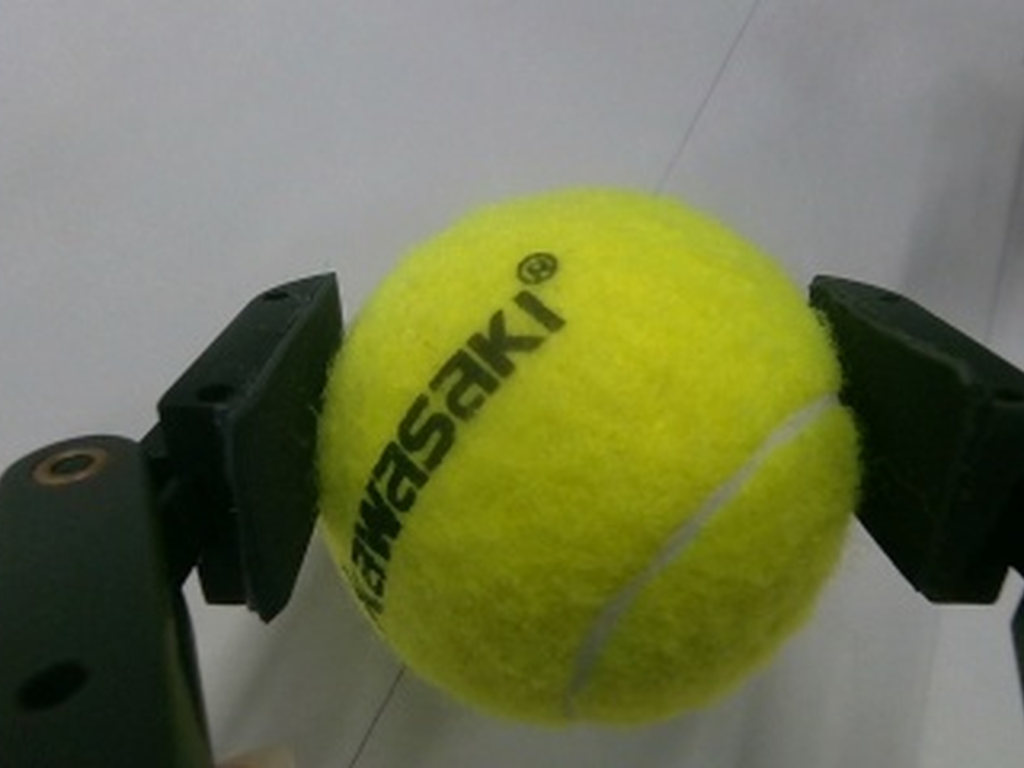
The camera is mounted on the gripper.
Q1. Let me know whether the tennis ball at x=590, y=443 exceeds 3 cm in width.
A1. Yes

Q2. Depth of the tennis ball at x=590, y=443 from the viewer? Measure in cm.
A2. It's roughly 6.8 cm from the lens.

